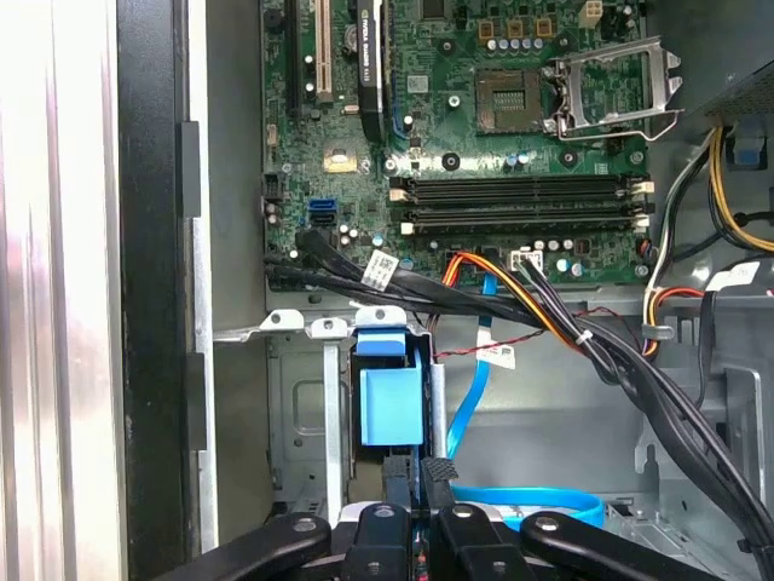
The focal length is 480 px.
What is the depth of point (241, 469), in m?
0.254
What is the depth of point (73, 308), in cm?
33.3
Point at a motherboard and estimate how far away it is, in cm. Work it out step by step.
Position in the image: (415, 145)
Endpoints: (265, 142), (645, 142)
Size in pixels = 645 - 265 = 380 px
Physical size ≈ 24.3 cm
Depth = focal length * physical size / size in pixels = 480 * 24.3 / 380 = 30.7 cm
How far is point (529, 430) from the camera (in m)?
0.322
